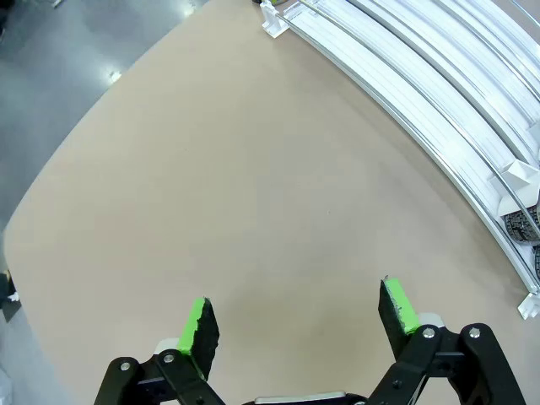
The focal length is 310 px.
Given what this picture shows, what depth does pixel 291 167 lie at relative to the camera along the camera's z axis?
25.4cm

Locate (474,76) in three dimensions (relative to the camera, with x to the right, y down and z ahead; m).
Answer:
(0.193, -0.123, 0.224)

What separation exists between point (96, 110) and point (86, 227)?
0.137 m

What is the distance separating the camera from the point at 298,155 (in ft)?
0.833

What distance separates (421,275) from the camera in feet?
0.730

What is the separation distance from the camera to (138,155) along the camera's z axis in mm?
287

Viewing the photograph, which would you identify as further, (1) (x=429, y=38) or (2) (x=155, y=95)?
(2) (x=155, y=95)

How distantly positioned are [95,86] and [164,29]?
509mm

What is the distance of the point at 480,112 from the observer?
22.0 centimetres

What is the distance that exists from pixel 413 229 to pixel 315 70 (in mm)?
164

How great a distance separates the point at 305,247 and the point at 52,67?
2.299 m

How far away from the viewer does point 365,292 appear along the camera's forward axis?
9.07 inches

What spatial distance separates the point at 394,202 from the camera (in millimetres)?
234

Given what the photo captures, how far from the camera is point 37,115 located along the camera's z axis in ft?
5.146

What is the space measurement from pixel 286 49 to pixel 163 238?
0.215 meters

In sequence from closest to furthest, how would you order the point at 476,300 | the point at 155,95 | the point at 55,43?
the point at 476,300
the point at 155,95
the point at 55,43

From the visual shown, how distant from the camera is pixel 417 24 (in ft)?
0.788

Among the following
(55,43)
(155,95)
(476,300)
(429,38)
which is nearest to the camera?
(476,300)

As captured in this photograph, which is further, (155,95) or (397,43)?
(155,95)

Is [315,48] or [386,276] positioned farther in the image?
[315,48]

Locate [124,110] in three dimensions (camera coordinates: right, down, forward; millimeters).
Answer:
(-160, -105, 299)

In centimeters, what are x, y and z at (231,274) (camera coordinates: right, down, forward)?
(-3.3, 5.8, 25.4)

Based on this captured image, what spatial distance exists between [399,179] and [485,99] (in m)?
0.121
